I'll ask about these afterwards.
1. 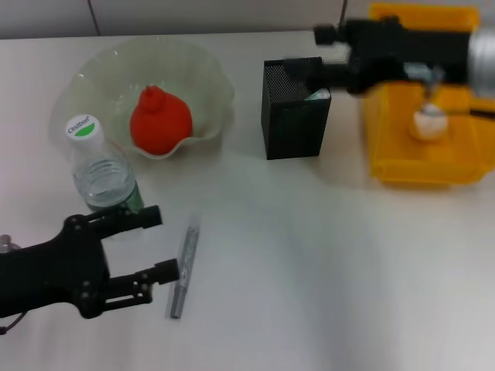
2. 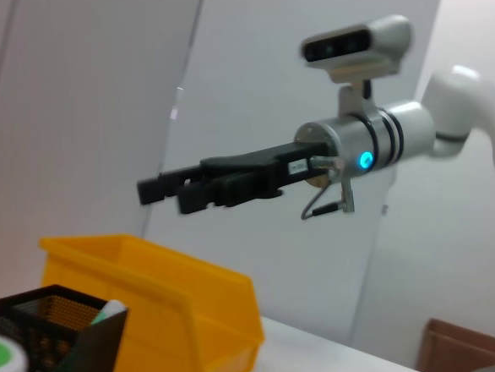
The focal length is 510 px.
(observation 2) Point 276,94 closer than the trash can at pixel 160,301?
no
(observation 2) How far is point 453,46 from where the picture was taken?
2.040 m
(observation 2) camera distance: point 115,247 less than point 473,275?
yes
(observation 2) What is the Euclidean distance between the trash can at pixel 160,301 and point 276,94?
0.519 m
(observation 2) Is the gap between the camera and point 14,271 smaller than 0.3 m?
no
